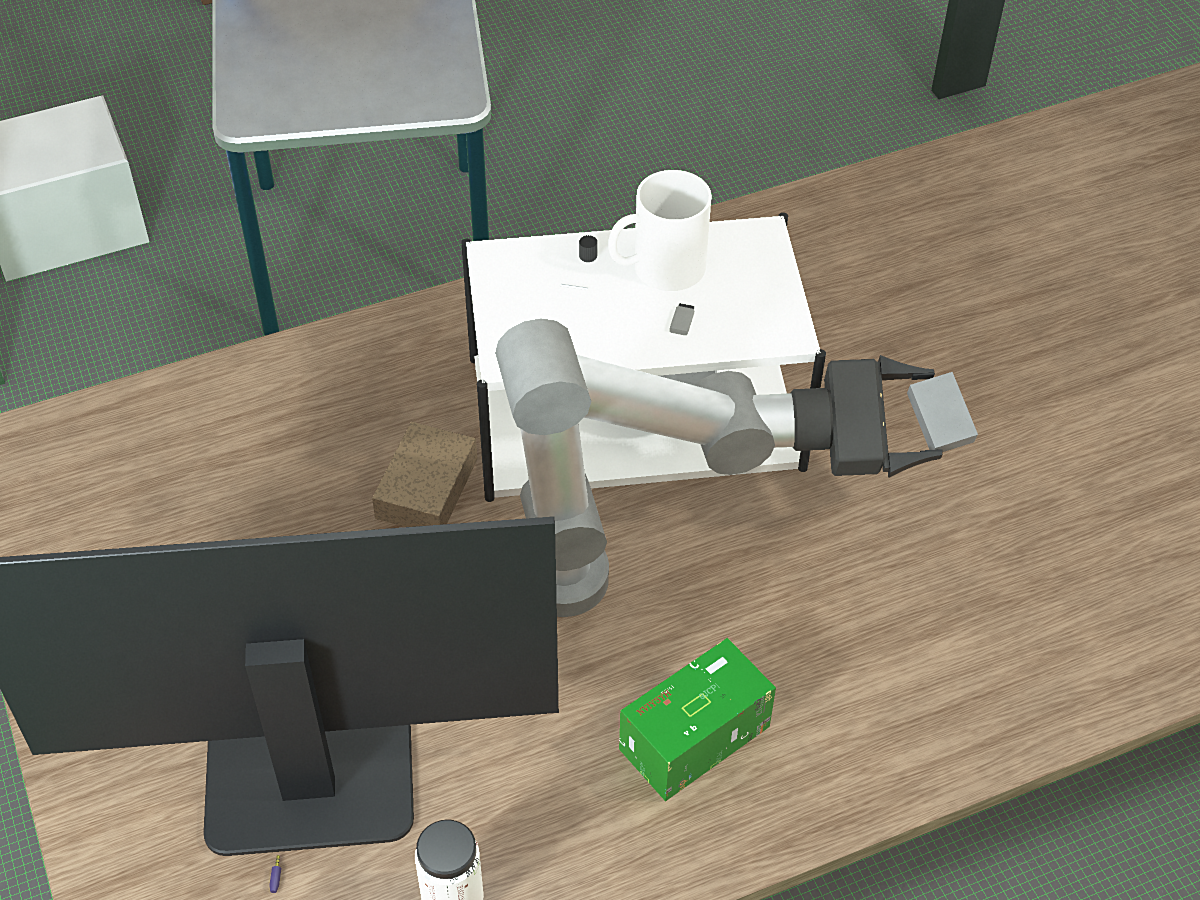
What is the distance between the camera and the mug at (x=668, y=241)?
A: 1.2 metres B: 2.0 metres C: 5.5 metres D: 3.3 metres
B: 2.0 metres
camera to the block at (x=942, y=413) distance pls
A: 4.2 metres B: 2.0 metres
B: 2.0 metres
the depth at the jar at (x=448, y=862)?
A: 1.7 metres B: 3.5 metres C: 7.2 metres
A: 1.7 metres
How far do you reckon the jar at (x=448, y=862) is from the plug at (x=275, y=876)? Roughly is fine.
0.2 metres.
